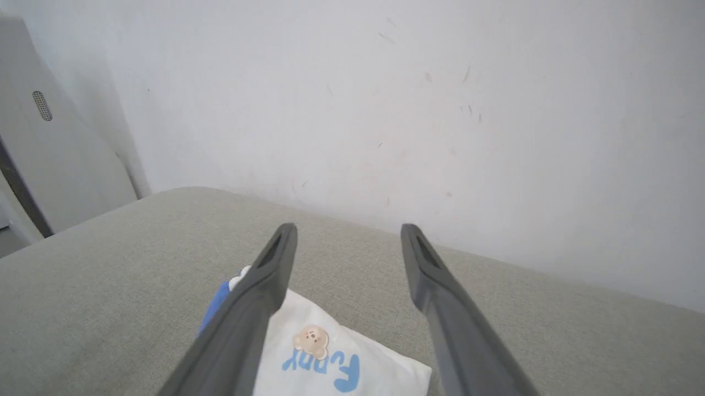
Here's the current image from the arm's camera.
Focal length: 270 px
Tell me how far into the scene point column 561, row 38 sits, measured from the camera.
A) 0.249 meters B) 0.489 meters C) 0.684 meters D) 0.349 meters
D
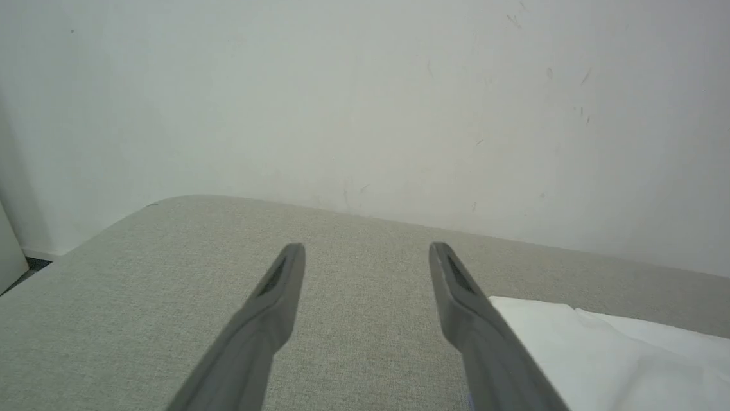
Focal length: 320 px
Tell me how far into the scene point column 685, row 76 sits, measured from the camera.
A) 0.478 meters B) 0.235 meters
A
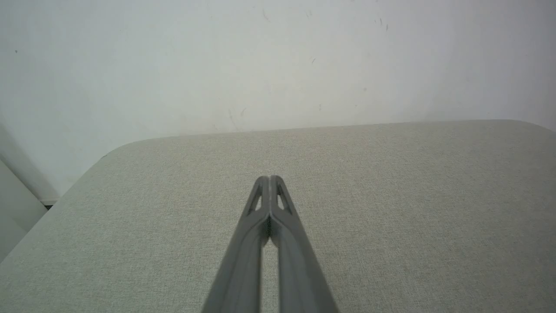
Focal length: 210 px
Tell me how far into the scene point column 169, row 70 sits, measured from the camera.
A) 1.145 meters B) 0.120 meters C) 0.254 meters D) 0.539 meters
D
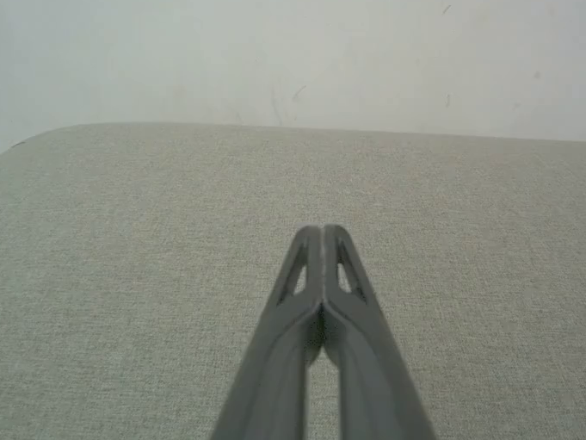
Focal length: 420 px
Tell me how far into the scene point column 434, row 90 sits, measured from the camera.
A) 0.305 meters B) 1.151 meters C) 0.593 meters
C
